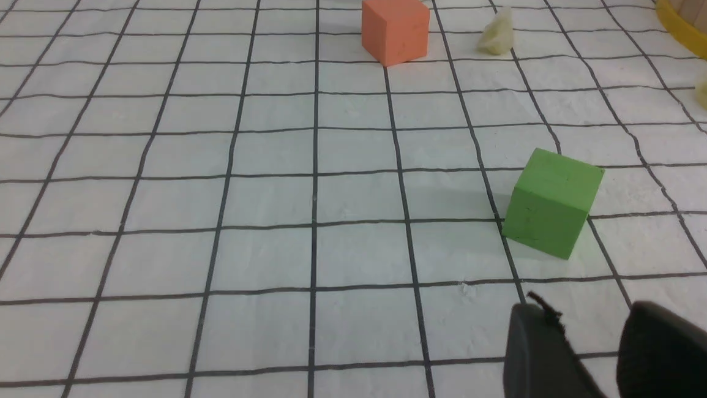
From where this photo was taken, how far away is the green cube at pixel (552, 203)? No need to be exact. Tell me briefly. Maybe 274 millimeters.
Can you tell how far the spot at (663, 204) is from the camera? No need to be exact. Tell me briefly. 331 millimeters.
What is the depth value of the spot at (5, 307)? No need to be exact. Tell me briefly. The depth is 271 millimeters.
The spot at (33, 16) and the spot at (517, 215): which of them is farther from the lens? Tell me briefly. The spot at (33, 16).
